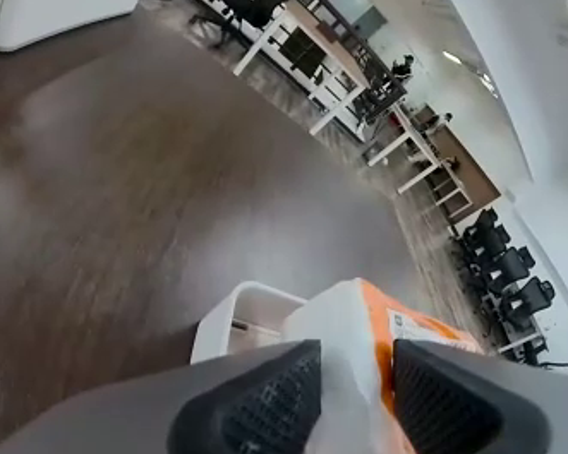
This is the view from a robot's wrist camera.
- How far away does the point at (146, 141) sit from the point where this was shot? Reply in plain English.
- About 0.25 m from the camera.
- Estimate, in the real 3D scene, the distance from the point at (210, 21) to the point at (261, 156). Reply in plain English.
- Straight line: 2.66 m.
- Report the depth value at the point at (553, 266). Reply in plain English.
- Close to 2.93 m.
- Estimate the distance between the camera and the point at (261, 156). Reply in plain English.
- It's about 0.36 m away.
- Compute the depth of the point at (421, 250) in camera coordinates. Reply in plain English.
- Depth: 2.82 m.
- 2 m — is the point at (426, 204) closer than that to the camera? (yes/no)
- no
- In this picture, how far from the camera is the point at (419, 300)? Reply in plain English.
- Looks like 0.43 m.
